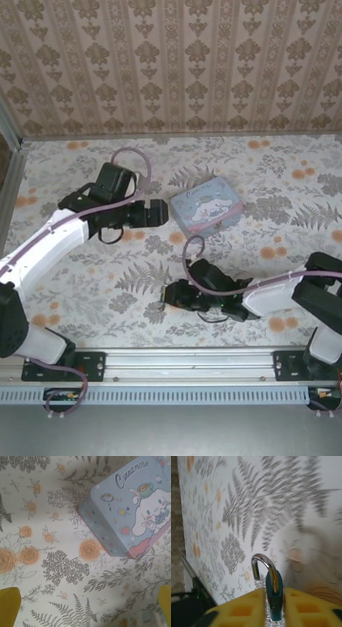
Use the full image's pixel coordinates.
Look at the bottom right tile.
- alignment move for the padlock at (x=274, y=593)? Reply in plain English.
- Move 0.0 cm to the left and 0.5 cm up to align with the padlock at (x=274, y=593).
